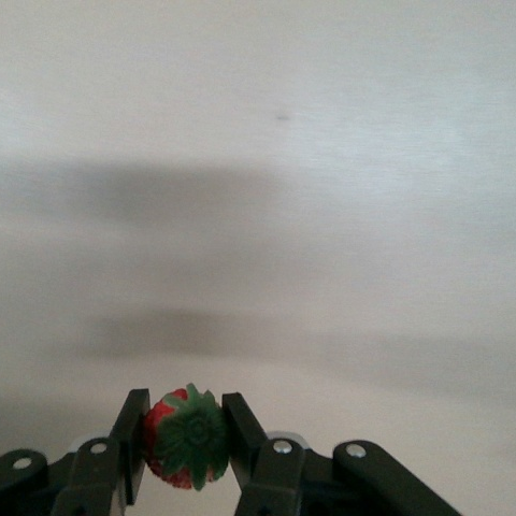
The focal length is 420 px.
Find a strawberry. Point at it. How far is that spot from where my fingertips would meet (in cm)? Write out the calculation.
Where the fingertips would meet: at (189, 411), depth ≈ 16.4 cm
Strawberry: at (186, 432), depth ≈ 13.3 cm
Ahead = object depth - fingertip depth = 13.3 - 16.4 = -3.1 cm
Right of the fingertips ≈ 0.1 cm
Down from the fingertips ≈ -0.4 cm
Distance = √(ahead² + right² + down²) = √((-3.1)² + 0.1² + (-0.4)²) = 3.1 cm
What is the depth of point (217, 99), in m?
0.227
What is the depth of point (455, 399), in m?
0.244
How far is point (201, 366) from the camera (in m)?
0.262
